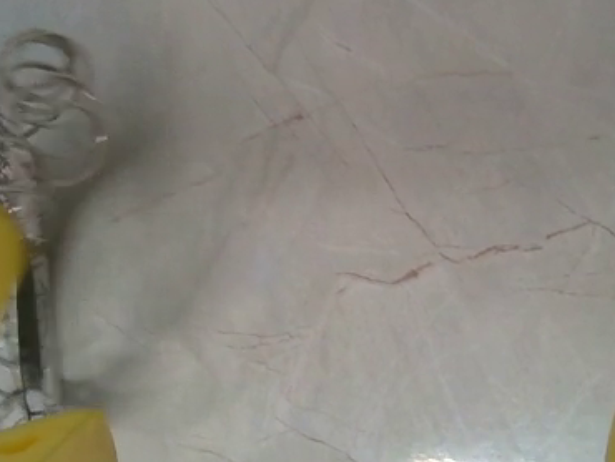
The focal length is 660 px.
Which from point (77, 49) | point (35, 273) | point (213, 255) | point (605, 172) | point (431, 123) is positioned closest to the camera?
point (605, 172)

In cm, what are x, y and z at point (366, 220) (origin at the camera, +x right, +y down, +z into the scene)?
(1.5, -0.3, 16.8)

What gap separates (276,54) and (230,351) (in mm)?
92

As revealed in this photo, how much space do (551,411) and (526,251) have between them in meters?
0.035

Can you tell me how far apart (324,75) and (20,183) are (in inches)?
6.73

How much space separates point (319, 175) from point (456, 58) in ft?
0.162

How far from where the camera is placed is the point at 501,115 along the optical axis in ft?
0.462

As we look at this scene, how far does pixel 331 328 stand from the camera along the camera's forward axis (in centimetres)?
18.0

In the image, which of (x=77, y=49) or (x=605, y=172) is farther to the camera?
(x=77, y=49)

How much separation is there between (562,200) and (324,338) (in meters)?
0.077

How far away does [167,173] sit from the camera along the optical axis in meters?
0.219

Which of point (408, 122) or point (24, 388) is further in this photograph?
point (24, 388)

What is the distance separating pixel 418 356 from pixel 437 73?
0.069 meters

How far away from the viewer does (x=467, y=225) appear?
14.9 centimetres

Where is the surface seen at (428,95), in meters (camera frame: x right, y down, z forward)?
(0.029, -0.032, 0.152)

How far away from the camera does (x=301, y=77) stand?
0.177 m

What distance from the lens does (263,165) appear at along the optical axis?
0.190m

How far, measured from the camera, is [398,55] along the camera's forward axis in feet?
0.513

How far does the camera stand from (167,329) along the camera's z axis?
22.8 cm

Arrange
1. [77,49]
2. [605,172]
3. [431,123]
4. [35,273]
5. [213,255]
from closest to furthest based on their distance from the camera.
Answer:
[605,172]
[431,123]
[213,255]
[77,49]
[35,273]

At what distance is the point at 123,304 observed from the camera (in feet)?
0.800

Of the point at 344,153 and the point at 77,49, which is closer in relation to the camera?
the point at 344,153

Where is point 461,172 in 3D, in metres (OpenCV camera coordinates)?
(0.036, -0.014, 0.149)
